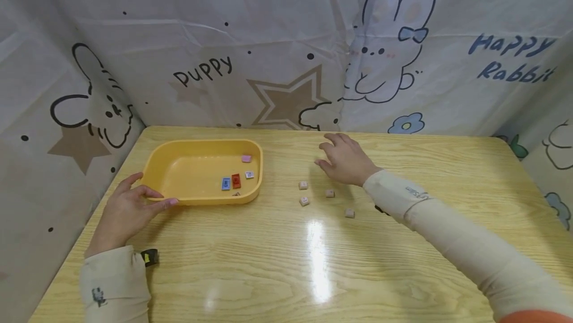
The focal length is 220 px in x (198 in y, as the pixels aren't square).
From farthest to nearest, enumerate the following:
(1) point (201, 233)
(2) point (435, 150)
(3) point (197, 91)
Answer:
(2) point (435, 150) → (3) point (197, 91) → (1) point (201, 233)

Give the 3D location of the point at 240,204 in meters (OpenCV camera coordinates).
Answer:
(-0.113, 0.104, 0.488)

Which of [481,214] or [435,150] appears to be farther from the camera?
[435,150]

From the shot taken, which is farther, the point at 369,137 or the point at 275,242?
the point at 369,137

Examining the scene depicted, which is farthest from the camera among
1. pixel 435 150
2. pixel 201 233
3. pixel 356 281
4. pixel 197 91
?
pixel 435 150

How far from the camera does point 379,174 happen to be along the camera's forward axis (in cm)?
34.7

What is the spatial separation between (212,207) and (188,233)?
0.229 feet

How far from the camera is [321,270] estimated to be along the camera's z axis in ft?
1.35

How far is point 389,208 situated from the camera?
1.091 feet

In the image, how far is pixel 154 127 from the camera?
2.012 feet

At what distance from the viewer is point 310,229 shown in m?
0.46

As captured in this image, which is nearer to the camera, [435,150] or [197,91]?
[197,91]

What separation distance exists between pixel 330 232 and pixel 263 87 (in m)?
0.38

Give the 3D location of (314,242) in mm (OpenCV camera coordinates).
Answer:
(46, 177, 442)

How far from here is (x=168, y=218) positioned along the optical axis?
0.46 metres

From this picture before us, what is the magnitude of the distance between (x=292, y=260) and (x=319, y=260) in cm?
5.1

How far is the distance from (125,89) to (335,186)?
55.6 centimetres

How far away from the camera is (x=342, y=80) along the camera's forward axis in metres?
0.49

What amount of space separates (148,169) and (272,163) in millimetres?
286

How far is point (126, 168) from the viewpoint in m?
0.54

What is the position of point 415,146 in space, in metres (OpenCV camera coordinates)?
(0.329, -0.044, 0.593)

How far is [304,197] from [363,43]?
365 millimetres

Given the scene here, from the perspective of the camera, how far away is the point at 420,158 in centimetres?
57.1
